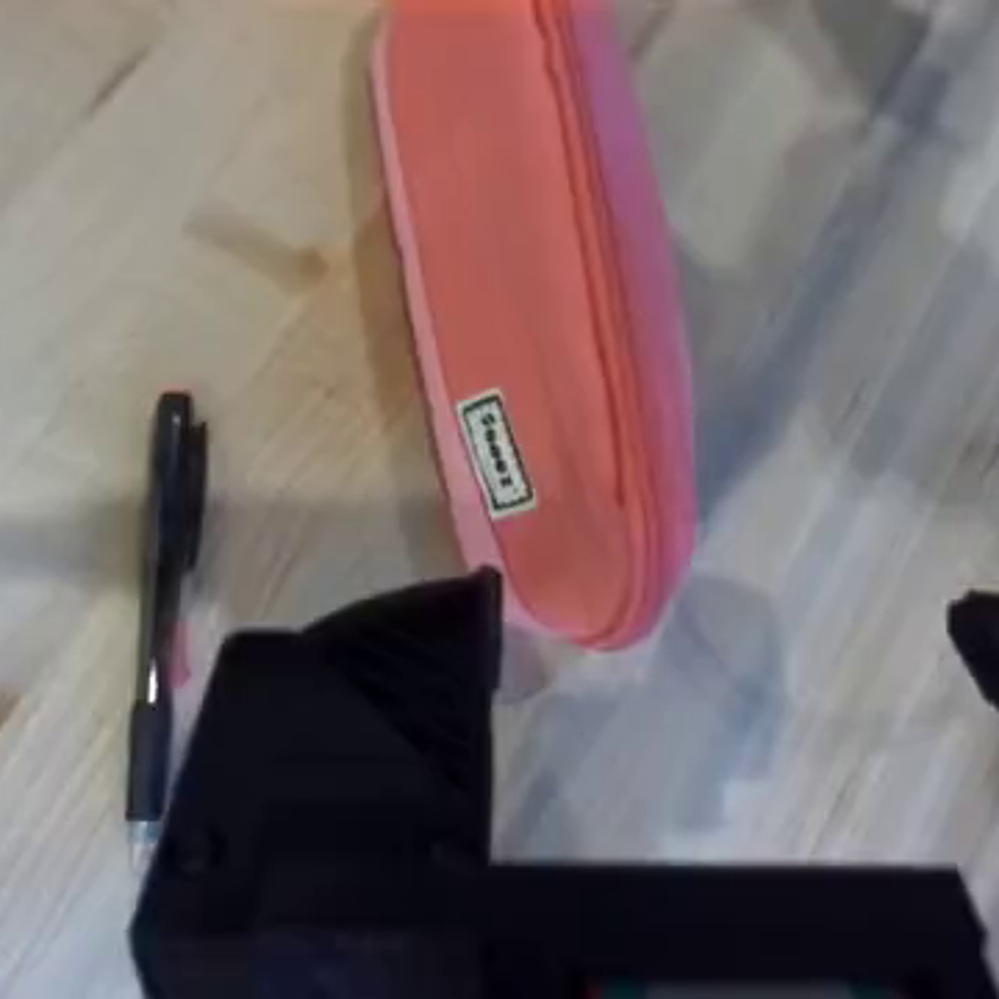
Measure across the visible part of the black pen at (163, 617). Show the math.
True span ≈ 14.1 cm
Opposite edges: (141, 870), (184, 394)
Apparent span = √((184 − 141)² + (870 − 394)²) = 478 px
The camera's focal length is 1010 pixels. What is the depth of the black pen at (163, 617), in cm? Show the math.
Depth = focal length × true span ÷ apparent span = 1010 × 14.1 ÷ 478 = 29.8 cm
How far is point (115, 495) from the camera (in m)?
0.305
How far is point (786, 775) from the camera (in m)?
0.350
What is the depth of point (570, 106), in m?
0.241
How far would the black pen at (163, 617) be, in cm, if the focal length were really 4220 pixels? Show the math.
Depth = focal length × true span ÷ apparent span = 4220 × 14.1 ÷ 478 = 124.5 cm
